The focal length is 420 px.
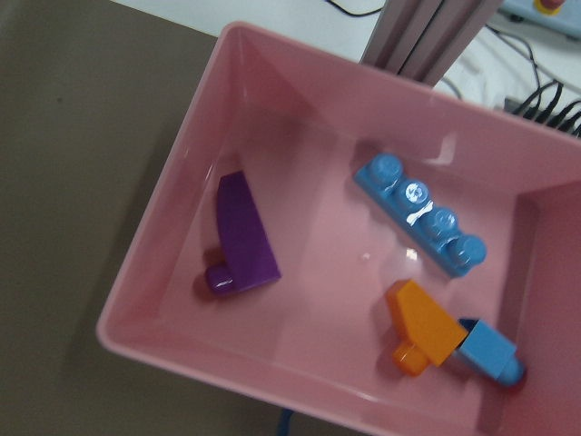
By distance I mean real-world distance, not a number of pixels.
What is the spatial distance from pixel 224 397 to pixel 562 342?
26.8cm

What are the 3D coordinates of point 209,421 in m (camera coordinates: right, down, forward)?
(-0.065, 0.160, 0.338)

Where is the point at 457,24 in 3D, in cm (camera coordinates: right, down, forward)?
(10.8, -12.8, 27.5)

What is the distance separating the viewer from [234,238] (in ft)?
1.122

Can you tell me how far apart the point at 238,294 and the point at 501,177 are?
10.20 inches

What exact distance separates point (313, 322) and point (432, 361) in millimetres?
100

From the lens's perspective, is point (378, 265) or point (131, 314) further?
point (378, 265)

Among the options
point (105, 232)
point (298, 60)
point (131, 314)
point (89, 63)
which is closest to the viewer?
point (131, 314)

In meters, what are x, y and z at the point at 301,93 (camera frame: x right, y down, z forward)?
(0.009, -0.108, 0.360)

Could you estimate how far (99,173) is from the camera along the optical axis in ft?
1.220

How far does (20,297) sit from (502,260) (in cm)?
41.9

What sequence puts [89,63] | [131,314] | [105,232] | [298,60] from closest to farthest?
[131,314] → [298,60] → [105,232] → [89,63]

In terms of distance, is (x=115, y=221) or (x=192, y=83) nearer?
(x=115, y=221)

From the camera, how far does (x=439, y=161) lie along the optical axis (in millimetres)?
395

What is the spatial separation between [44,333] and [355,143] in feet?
1.032

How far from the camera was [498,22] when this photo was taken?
58.0cm

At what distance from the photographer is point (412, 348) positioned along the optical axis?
0.339 m

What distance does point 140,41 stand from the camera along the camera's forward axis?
1.323 feet

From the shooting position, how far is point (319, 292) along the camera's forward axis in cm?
36.6

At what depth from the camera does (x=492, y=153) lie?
35.5 centimetres

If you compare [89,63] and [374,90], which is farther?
[89,63]

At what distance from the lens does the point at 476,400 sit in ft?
1.177

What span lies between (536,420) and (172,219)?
316 mm
